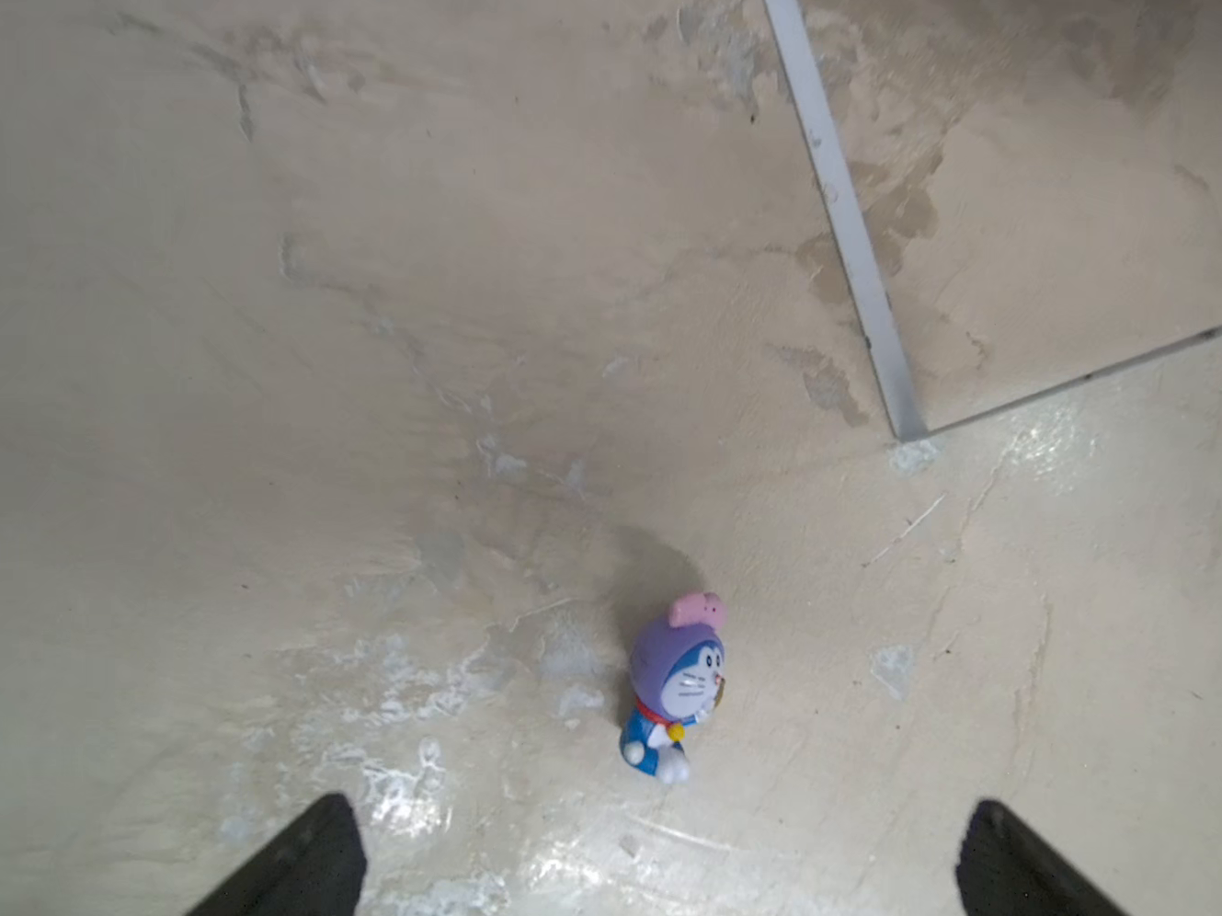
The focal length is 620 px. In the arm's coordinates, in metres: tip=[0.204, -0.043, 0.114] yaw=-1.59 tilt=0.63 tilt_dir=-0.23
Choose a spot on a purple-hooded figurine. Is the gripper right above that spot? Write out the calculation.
Purple-hooded figurine: pixel (674, 689)
Spot straight below the gripper: (612, 709)
Gap right in the image ≈ 0.015 m
Gap up in the image ≈ 0.009 m
Image right, in the arm's axes = (cos(yaw), sin(yaw)) = (cos(-1.59), sin(-1.59)) = (-0.019, -1.000)
Image up, in the arm's axes = (-sin(yaw), cos(yaw)) = (1.000, -0.019)
Move = gap right × image right + gap up × image up = 0.015 × (-0.019, -1.000) + 0.009 × (1.000, -0.019) = (0.009, -0.015) m
Goal = tip + move = (0.204, -0.043) + (0.009, -0.015) = (0.213, -0.058) m
Length of the move = √(0.009² + (-0.015)²) = 0.017 m
Lined up (within 0.02 m)? 0.017 < 0.02, so yes
